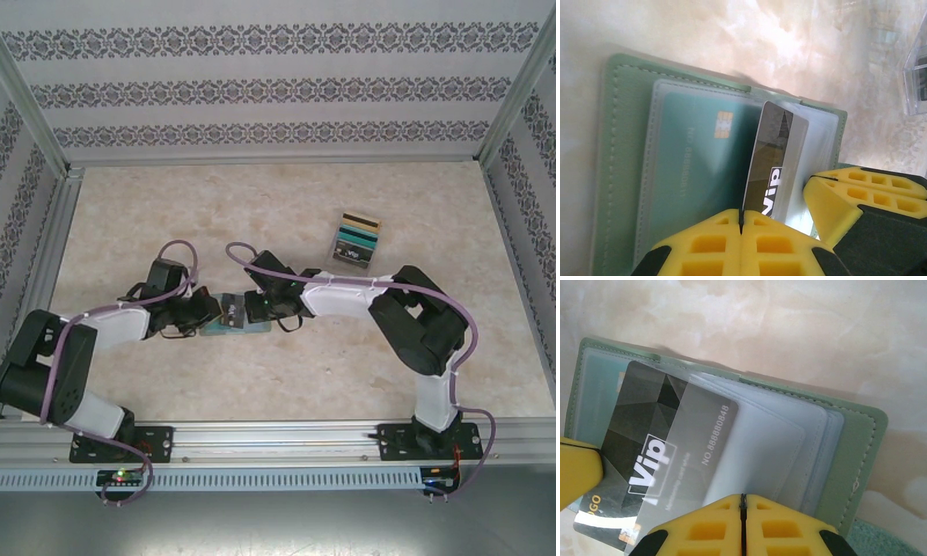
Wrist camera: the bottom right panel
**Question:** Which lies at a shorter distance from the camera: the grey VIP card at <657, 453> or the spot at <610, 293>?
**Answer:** grey VIP card at <657, 453>

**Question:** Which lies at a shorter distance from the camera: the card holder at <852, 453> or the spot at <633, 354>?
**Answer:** card holder at <852, 453>

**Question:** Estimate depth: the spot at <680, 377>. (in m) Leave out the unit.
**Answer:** 0.096

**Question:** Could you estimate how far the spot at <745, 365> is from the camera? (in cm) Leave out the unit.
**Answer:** 9.8

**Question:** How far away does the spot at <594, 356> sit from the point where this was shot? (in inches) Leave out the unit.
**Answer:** 4.7

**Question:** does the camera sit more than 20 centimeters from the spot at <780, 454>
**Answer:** no

